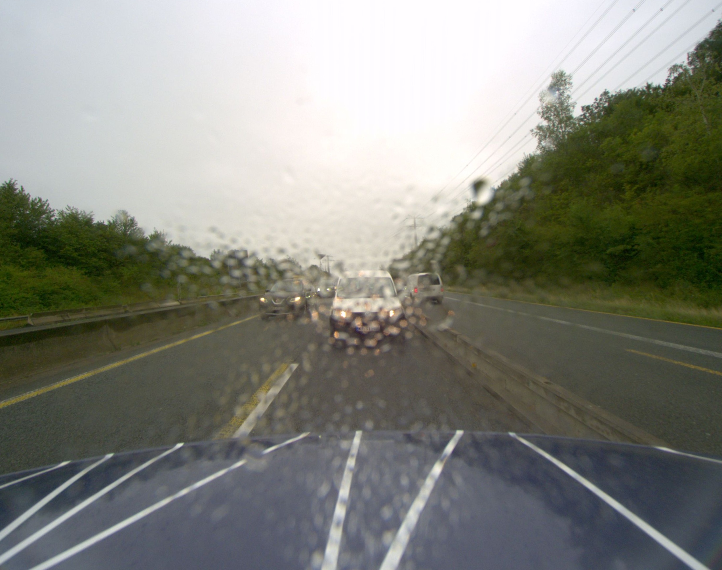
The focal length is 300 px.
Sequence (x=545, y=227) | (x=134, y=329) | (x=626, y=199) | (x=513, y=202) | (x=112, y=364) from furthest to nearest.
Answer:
(x=513, y=202), (x=545, y=227), (x=626, y=199), (x=134, y=329), (x=112, y=364)

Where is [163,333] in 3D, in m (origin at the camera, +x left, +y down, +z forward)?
(6.03, 1.49, 9.12)

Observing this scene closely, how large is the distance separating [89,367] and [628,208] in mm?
24550

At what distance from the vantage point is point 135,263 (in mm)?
44514

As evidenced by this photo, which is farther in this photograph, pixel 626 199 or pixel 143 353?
pixel 626 199

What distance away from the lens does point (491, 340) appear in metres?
7.66

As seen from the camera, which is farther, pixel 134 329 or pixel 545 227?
pixel 545 227

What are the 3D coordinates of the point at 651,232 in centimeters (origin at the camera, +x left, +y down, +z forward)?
(-1405, -254, 1447)

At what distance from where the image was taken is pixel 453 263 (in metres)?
41.3

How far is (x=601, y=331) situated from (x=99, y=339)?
1278 centimetres

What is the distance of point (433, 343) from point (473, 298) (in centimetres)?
1527

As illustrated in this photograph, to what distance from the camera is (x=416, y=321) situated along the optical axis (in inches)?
356

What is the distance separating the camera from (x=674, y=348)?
20.6ft

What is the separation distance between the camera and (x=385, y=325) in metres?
6.64

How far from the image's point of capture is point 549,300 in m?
15.9

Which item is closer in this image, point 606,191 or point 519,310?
point 519,310

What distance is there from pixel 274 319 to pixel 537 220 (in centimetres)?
2402

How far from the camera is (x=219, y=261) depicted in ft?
236

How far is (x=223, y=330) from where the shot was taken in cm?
1065

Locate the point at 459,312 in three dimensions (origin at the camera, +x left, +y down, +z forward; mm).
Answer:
(-4545, 1269, 13744)

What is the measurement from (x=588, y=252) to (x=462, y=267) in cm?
2068

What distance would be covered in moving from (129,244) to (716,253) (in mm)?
56755

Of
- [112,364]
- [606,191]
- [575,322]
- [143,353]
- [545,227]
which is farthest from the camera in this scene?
[545,227]
